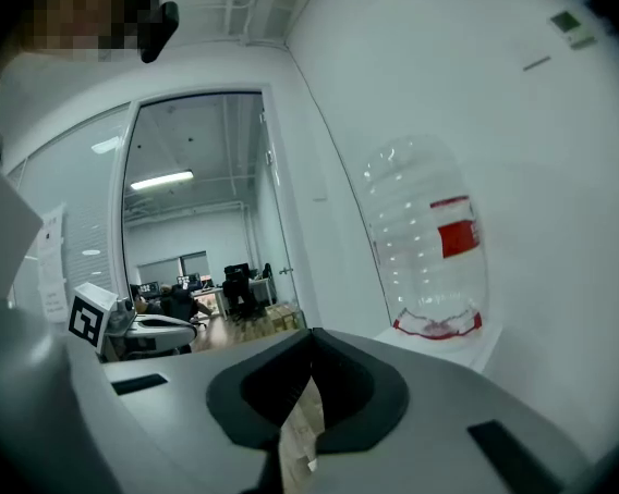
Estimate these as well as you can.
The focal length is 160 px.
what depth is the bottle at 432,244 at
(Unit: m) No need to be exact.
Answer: I'd estimate 0.26 m.
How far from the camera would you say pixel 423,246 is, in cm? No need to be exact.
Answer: Somewhere near 27 cm.
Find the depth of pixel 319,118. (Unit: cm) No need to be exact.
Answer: Close to 84 cm.
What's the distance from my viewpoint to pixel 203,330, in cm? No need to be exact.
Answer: 295 cm or so.
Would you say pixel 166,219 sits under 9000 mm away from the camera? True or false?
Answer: true
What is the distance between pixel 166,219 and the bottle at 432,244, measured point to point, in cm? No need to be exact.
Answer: I'd say 524 cm.
